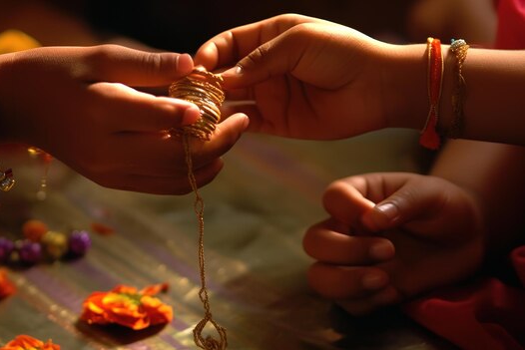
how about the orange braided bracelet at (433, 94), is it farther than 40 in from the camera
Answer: No.
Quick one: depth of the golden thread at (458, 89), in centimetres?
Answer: 63.1 cm.
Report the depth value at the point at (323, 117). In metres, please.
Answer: 0.675 m.
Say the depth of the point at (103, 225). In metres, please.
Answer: 0.750 m.
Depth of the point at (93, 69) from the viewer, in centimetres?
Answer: 57.0 cm.
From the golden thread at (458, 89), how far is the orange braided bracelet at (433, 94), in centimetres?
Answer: 1.3 cm.
